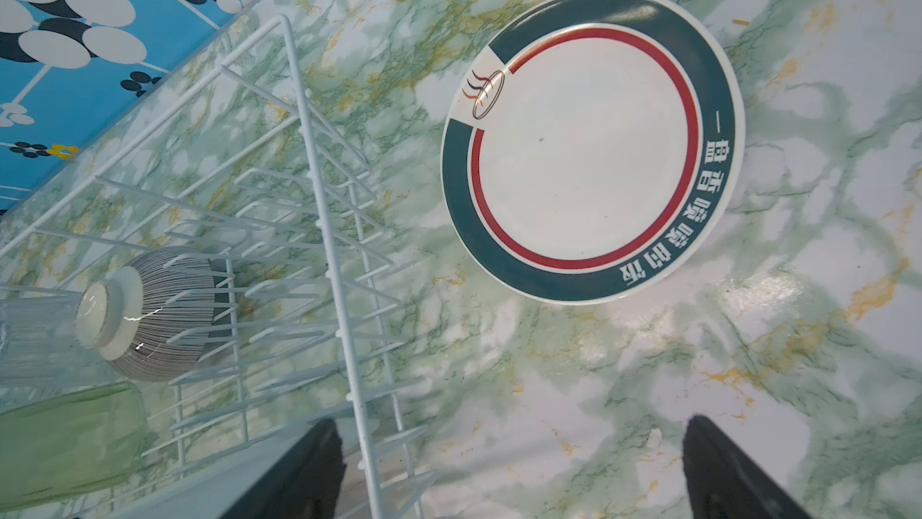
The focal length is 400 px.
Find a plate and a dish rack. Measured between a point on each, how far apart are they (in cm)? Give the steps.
Plate: at (592, 133), depth ≈ 24.9 cm
Dish rack: at (272, 213), depth ≈ 37.8 cm
Difference across the image ≈ 28.1 cm
Depth difference = 37.8 - 24.9 = 12.9 cm
Total distance = √(difference across the image² + depth difference²) = √(28.1² + 12.9²) = 30.9 cm
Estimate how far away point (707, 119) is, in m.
0.215
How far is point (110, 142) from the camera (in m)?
0.524
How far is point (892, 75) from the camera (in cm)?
20.6
